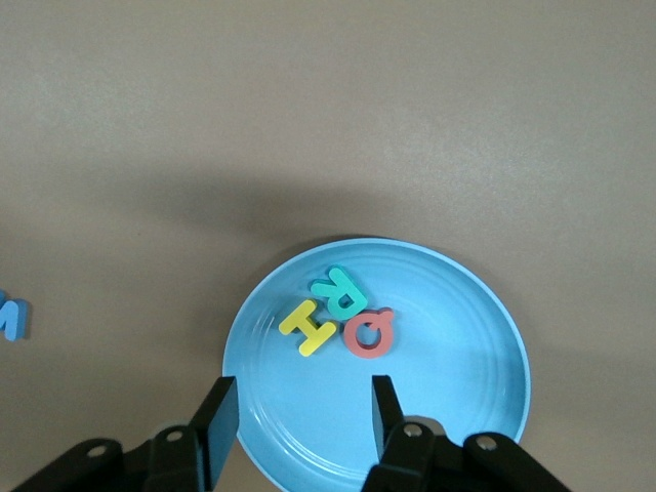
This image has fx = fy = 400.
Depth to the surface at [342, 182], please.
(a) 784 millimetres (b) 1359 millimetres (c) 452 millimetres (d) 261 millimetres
d
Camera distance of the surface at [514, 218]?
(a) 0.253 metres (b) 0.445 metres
a
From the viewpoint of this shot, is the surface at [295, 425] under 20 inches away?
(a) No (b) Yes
b
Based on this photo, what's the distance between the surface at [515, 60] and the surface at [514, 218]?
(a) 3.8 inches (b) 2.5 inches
a
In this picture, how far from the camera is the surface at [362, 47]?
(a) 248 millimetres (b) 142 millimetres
a
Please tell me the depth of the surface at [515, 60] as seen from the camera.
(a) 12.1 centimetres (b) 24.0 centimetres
b
